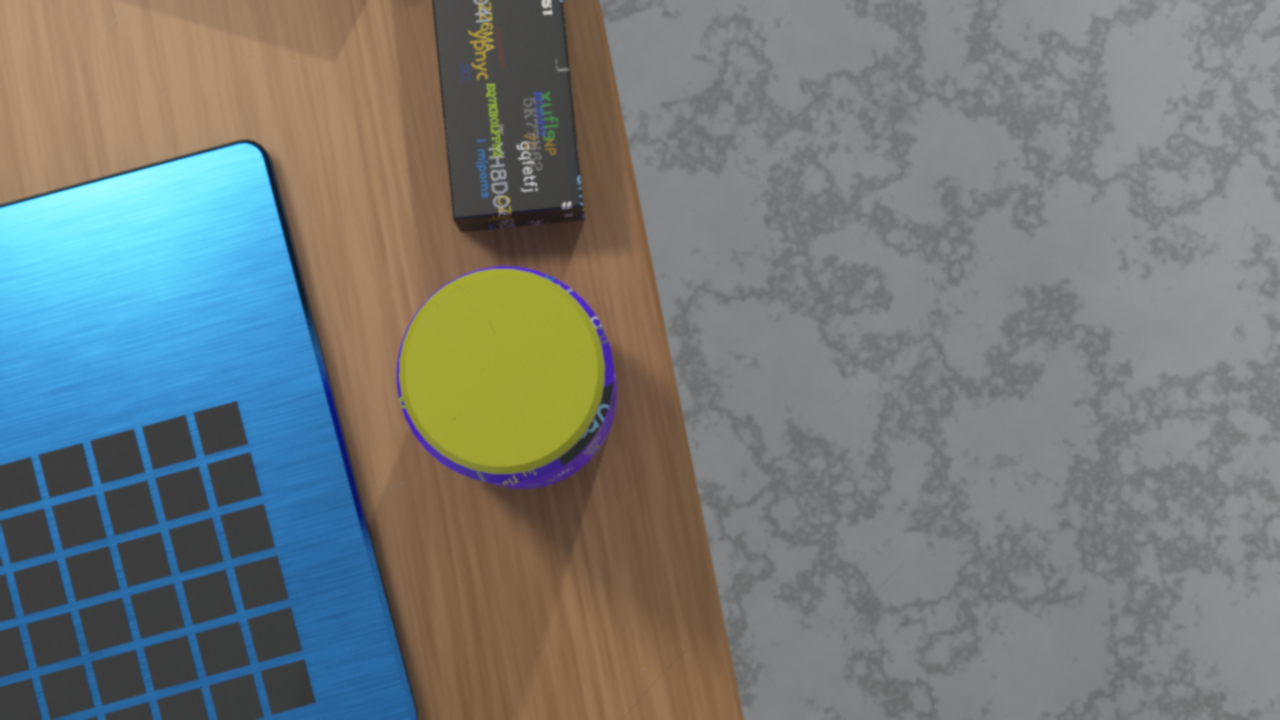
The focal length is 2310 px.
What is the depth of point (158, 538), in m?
0.822
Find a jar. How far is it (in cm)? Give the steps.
Pixel: (508, 378)
Opposite edges: (488, 268), (522, 488)
Size in the image = √((522 - 488)² + (488 - 268)²) = 223 px
Real size ≈ 7.0 cm
Distance = focal length · real size / size in the image = 2310 · 7.0 / 223 = 72.5 cm
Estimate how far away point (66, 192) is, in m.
0.832
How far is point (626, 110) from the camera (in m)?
1.671
